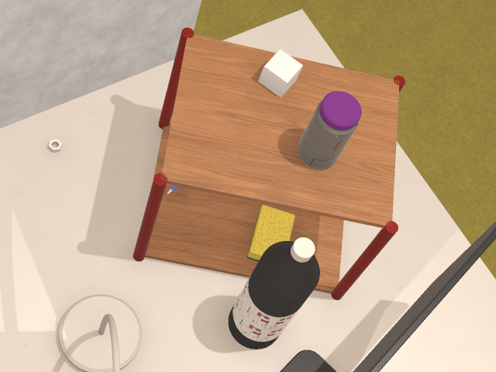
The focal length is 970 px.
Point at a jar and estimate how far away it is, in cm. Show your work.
Position in the image: (329, 129)
Edges: (310, 118), (347, 140)
Size in pixels = √((347 − 310)² + (140 − 118)²) = 43 px
Real size ≈ 5.8 cm
Depth = focal length × real size ÷ size in pixels = 970 × 5.8 ÷ 43 = 130.8 cm
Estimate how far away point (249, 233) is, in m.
1.630
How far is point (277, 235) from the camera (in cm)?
160.6
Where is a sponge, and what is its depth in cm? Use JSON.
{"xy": [270, 230], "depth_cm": 160.7}
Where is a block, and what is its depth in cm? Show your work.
Position in the image: (280, 73)
Edges: (269, 88), (291, 57)
Size in pixels = √((291 − 269)² + (88 − 57)²) = 38 px
Real size ≈ 5.6 cm
Depth = focal length × real size ÷ size in pixels = 970 × 5.6 ÷ 38 = 142.9 cm
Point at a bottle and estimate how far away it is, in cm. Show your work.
Position in the image: (274, 293)
Edges: (250, 275), (299, 308)
Size in pixels = √((299 − 250)² + (308 − 275)²) = 59 px
Real size ≈ 8.5 cm
Depth = focal length × real size ÷ size in pixels = 970 × 8.5 ÷ 59 = 139.7 cm
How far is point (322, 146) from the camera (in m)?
1.340
